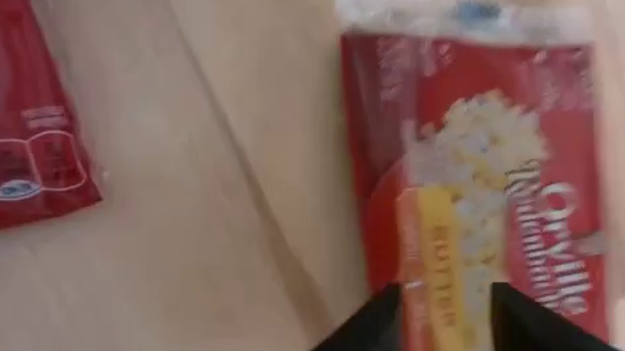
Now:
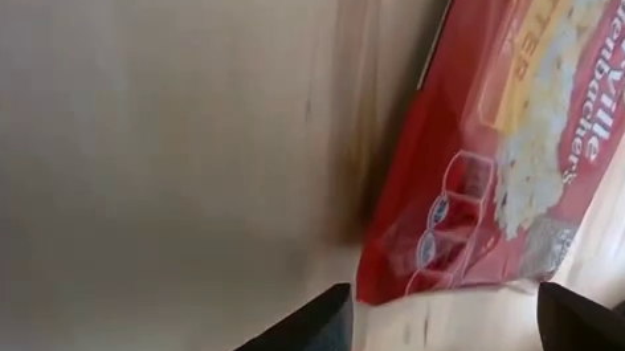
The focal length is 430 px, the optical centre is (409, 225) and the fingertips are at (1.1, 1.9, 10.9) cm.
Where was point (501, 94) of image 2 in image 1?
[435, 347]
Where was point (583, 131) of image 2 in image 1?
[551, 303]
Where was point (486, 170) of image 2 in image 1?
out of view
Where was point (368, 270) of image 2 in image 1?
out of view
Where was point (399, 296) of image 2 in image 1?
out of view
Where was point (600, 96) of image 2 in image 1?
[553, 269]
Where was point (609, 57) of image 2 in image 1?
[539, 245]
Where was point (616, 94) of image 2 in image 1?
[573, 255]
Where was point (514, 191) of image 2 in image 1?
out of view
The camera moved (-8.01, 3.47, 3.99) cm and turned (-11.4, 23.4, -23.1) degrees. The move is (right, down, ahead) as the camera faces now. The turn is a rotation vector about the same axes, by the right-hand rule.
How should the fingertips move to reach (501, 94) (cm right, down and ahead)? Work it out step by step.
Same point in image 1: (435, 347)
Lens distortion: small
Corrected for the turn = (435, 347) rotated by (11.4, -23.4, 23.1) degrees = (223, 229)
Disparity in x = 223 - 501 = -278 px
Pixels from centre = 223 - 409 = -186 px
Depth = (focal length * move right - pixels from centre * move ahead) / disparity = (430 * (-8.01) - (-186) * 3.99) / (-278) = (-3444.3 - (-742.14)) / (-278) = -2702.16 / (-278) = 9.7 cm
Right of the camera = (x - centre x) * depth / focal length = (501 - 409) * 9.7 / 430 = 2.1 cm
Down from the camera = (y - centre y) * depth / focal length = (94 - 225) * 9.7 / 430 = -3.0 cm
Offset = (right, down, depth) - fingertips = (2.1, -3.0, 9.7) - (1.1, 1.9, 10.9) = (1.0, -4.9, -1.2) cm
Between the fingers? no
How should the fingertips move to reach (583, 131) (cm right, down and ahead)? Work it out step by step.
Same point in image 1: (551, 303)
Lens distortion: small
Corrected for the turn = (551, 303) rotated by (11.4, -23.4, 23.1) degrees = (351, 229)
Disparity in x = 351 - 583 = -232 px
Pixels from centre = 351 - 409 = -58 px
Depth = (focal length * move right - pixels from centre * move ahead) / disparity = (430 * (-8.01) - (-58) * 3.99) / (-232) = (-3444.3 - (-231.42)) / (-232) = -3212.88 / (-232) = 13.8 cm
Right of the camera = (x - centre x) * depth / focal length = (583 - 409) * 13.8 / 430 = 5.6 cm
Down from the camera = (y - centre y) * depth / focal length = (131 - 225) * 13.8 / 430 = -3.0 cm
Offset = (right, down, depth) - fingertips = (5.6, -3.0, 13.8) - (1.1, 1.9, 10.9) = (4.5, -4.9, 2.9) cm
Between the fingers? no
